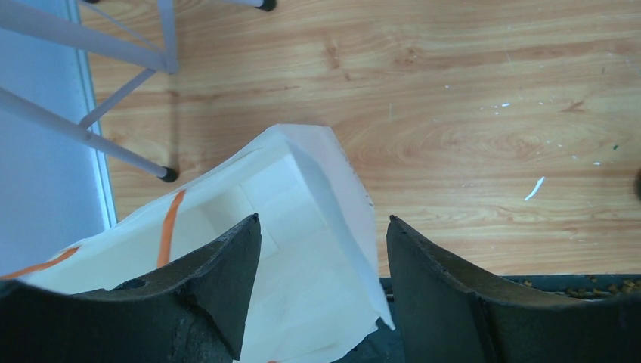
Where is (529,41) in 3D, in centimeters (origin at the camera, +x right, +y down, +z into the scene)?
(22.7, -15.9, 36.1)

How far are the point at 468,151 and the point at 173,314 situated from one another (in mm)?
388

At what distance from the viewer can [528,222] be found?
396 mm

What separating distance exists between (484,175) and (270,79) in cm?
28.5

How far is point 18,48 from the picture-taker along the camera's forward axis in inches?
15.92

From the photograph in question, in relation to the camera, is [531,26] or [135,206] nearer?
[531,26]

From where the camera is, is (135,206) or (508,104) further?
(135,206)

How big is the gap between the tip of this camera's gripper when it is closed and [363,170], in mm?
266

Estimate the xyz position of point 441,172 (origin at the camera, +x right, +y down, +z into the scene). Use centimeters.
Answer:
(14.0, -1.5, 39.8)

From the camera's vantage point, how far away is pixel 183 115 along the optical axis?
1.394 feet

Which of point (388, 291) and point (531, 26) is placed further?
point (388, 291)

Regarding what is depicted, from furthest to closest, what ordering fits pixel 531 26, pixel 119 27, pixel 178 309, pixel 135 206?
pixel 135 206
pixel 119 27
pixel 531 26
pixel 178 309

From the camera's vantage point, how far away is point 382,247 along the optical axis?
0.425 metres

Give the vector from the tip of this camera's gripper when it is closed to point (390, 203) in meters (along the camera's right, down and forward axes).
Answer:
(0.082, 0.007, 0.263)

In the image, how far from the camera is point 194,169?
43.7 cm

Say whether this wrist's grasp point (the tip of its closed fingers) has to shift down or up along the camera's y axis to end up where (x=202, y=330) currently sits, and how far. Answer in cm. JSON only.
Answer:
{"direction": "down", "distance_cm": 1.8}

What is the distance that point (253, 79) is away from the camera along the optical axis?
40.6 cm

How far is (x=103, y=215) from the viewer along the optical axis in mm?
503

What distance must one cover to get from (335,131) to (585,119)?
28.6 centimetres

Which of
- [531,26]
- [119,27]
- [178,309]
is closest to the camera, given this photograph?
[178,309]

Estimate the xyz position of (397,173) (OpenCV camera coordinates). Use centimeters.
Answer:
(8.7, -1.4, 40.5)

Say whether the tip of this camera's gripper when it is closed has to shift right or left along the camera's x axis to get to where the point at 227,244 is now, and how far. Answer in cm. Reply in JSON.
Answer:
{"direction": "left", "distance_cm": 3.0}

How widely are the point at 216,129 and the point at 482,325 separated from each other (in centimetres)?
41.2

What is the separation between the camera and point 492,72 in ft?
1.219

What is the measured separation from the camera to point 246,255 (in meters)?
0.120

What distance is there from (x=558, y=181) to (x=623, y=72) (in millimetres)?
132

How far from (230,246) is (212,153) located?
35.3 cm
